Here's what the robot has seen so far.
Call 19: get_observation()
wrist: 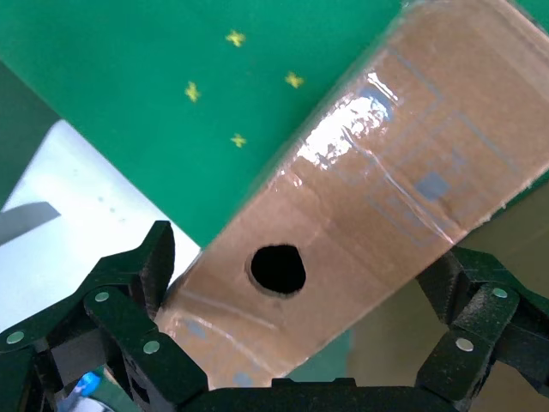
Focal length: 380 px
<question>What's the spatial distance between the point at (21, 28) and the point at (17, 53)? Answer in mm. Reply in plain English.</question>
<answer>Measured point to point, the point at (21, 28) and the point at (17, 53) are 25 millimeters apart.</answer>
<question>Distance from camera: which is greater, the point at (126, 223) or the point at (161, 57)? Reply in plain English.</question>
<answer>Between the point at (126, 223) and the point at (161, 57), the object deeper in the scene is the point at (126, 223).</answer>
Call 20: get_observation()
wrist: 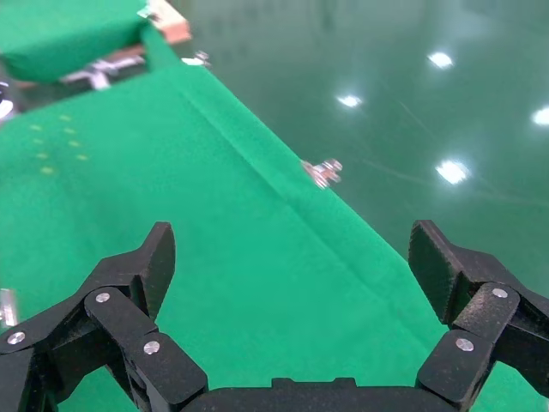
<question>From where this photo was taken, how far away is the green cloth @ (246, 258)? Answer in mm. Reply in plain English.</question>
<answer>From where the picture was taken, the green cloth @ (246, 258) is about 584 millimeters away.</answer>
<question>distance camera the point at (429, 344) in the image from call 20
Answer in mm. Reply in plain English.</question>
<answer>The point at (429, 344) in the image from call 20 has a depth from the camera of 470 millimeters.</answer>
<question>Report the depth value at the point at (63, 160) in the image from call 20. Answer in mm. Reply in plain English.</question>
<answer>The z-distance from the camera to the point at (63, 160) in the image from call 20 is 788 millimeters.</answer>
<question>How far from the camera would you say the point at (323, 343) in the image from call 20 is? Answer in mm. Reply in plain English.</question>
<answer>Along the camera's viewing axis, the point at (323, 343) in the image from call 20 is 486 millimeters out.</answer>
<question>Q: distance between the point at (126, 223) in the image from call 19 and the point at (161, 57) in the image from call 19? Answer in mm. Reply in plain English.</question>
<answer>Measured in 3D, the distance from the point at (126, 223) in the image from call 19 to the point at (161, 57) in the image from call 19 is 520 millimeters.</answer>
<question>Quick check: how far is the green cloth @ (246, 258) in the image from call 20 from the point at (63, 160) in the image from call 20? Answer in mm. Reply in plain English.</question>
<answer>The actual distance between the green cloth @ (246, 258) in the image from call 20 and the point at (63, 160) in the image from call 20 is close to 487 millimeters.</answer>
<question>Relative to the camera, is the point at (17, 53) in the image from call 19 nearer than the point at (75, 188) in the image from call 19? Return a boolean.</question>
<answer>true</answer>
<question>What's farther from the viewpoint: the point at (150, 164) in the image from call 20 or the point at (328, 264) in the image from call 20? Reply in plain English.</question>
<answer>Of the point at (150, 164) in the image from call 20 and the point at (328, 264) in the image from call 20, the one with the larger depth is the point at (150, 164) in the image from call 20.</answer>
